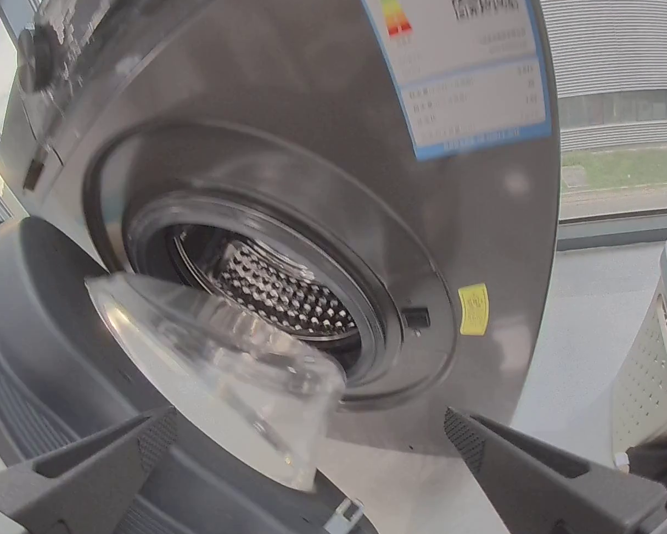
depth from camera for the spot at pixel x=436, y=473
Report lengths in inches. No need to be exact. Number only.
19
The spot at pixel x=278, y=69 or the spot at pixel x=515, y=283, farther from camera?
spot at pixel x=515, y=283
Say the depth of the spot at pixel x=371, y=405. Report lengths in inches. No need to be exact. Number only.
15
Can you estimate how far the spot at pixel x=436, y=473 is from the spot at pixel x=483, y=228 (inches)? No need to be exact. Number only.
22
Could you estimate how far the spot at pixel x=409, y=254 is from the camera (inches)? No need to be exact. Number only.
7
